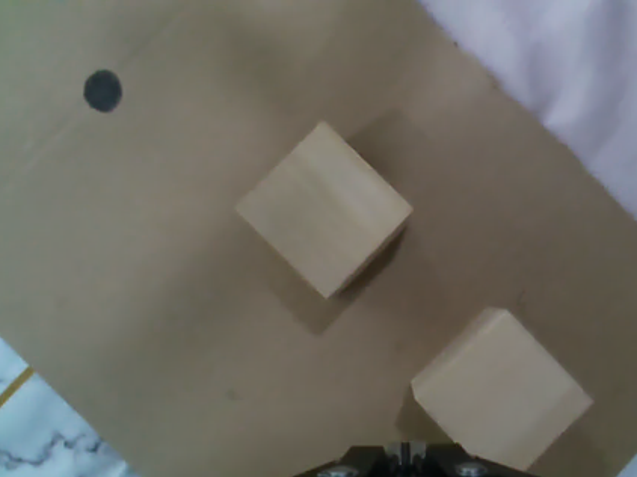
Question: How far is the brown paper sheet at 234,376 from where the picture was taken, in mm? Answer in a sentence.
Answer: Measured from the camera, the brown paper sheet at 234,376 is 374 mm away.

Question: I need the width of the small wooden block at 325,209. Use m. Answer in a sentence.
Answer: A grasp on the small wooden block at 325,209 requires a jaw opening of about 0.062 m.

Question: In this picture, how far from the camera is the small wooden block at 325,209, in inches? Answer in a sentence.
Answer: In camera coordinates, the small wooden block at 325,209 has a depth of 12.6 in.

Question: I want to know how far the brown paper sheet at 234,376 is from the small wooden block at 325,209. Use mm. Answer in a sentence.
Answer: The 3D distance between the brown paper sheet at 234,376 and the small wooden block at 325,209 comes to 117 mm.

